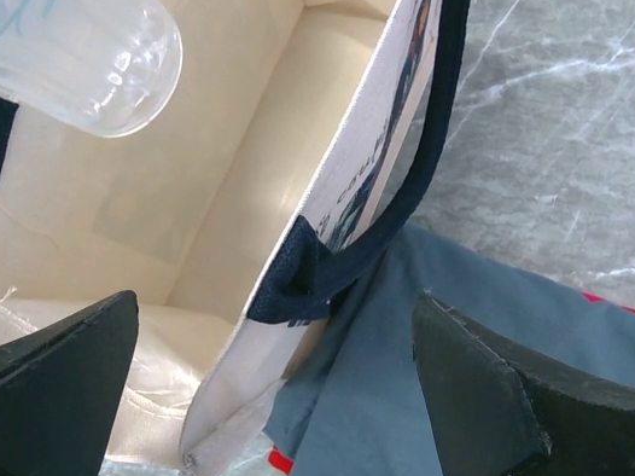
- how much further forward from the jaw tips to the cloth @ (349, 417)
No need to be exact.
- The cloth @ (349, 417) is 0.04m ahead.
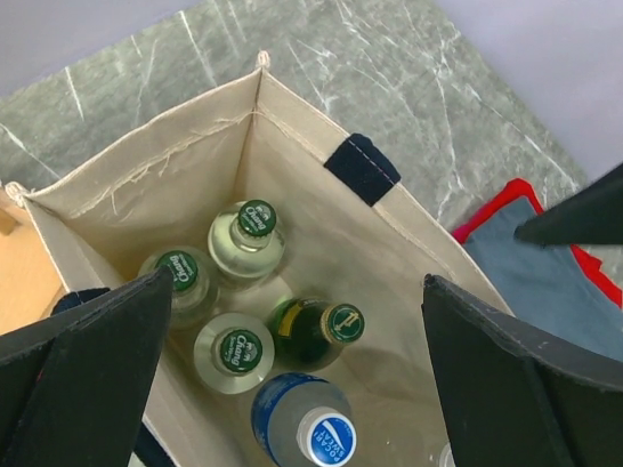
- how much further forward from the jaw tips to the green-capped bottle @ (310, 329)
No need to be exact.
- The green-capped bottle @ (310, 329) is 0.07m ahead.
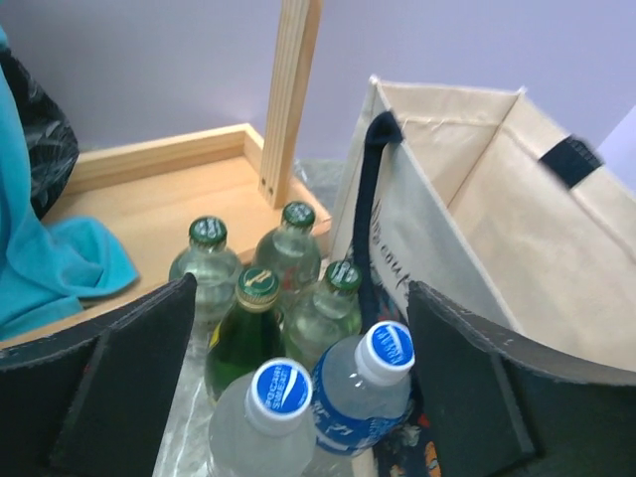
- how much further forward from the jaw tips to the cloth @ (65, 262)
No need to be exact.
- The cloth @ (65, 262) is 0.14m ahead.
